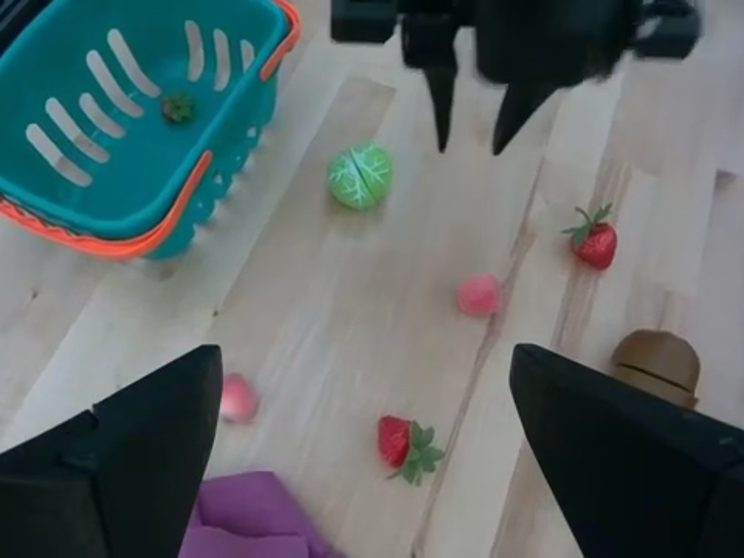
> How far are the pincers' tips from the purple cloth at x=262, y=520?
23.9cm.
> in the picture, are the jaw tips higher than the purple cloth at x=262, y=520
Yes.
